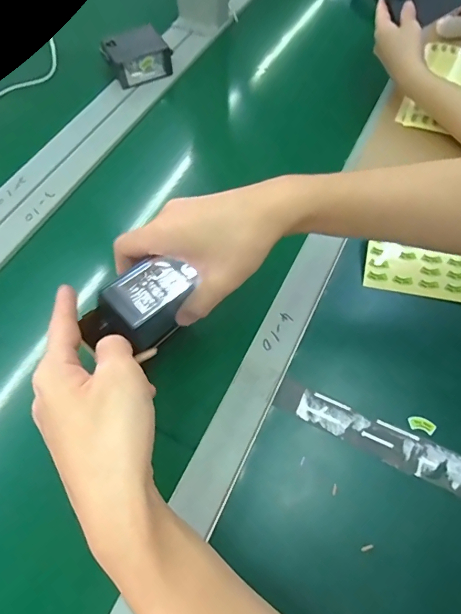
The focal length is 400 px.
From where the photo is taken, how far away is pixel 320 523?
332 mm

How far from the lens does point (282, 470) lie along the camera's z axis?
0.350 m

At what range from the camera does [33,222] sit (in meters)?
0.500

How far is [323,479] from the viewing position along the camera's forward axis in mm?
346

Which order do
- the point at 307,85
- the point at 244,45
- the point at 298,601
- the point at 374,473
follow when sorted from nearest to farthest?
the point at 298,601
the point at 374,473
the point at 307,85
the point at 244,45

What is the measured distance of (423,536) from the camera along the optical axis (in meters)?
0.319

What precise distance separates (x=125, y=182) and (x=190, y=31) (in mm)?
280

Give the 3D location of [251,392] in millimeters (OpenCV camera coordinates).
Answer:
(20, 80, 379)

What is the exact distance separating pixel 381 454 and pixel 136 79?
62.0 cm

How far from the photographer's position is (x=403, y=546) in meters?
0.318

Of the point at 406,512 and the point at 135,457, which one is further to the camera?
the point at 406,512

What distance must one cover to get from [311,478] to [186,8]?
30.47 inches

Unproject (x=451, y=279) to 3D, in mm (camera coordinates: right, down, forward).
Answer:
(231, -28, 423)

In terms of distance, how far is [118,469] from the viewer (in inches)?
8.19

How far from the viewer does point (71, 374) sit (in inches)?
9.16

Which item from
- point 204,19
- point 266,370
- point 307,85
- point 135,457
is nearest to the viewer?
point 135,457

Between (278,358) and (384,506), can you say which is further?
(278,358)

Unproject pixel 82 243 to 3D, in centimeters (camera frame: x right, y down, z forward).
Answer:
(-29.1, -12.5, 79.7)

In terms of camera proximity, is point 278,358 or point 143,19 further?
point 143,19

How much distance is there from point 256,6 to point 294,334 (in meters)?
1.796

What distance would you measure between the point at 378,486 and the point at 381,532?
0.111ft

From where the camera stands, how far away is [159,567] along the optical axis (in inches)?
7.92

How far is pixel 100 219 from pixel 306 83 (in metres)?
0.741
